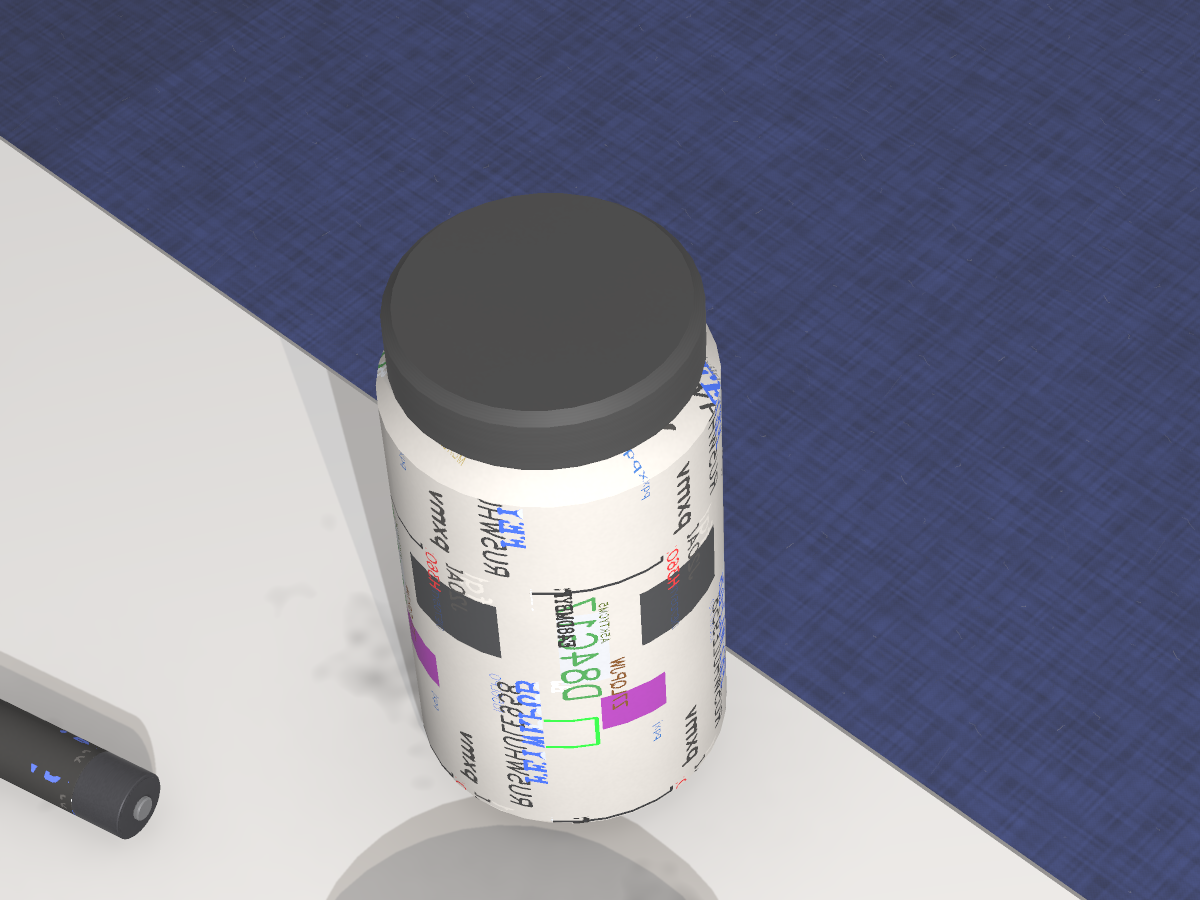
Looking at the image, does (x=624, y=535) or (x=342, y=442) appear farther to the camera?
(x=342, y=442)

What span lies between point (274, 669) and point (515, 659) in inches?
3.58

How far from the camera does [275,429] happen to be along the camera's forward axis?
0.682 m

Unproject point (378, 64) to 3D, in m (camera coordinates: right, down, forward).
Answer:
(-0.152, -0.264, 2.089)

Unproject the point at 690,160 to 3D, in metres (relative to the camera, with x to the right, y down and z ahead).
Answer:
(0.060, -0.191, 2.013)

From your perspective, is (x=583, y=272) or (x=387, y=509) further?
(x=387, y=509)

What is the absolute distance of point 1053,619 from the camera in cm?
174.7

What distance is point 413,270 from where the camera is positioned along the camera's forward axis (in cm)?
54.0

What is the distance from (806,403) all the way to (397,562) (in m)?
1.223

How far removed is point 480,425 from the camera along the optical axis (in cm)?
52.0

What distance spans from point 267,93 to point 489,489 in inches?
62.10

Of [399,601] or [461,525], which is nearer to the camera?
[461,525]

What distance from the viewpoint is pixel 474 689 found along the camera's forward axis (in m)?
0.577

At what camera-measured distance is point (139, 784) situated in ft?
1.978

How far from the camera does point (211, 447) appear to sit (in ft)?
2.228

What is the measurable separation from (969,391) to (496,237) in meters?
1.344

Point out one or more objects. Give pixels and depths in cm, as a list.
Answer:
- battery [75, 773]: 60.5 cm

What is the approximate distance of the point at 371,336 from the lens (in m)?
1.918
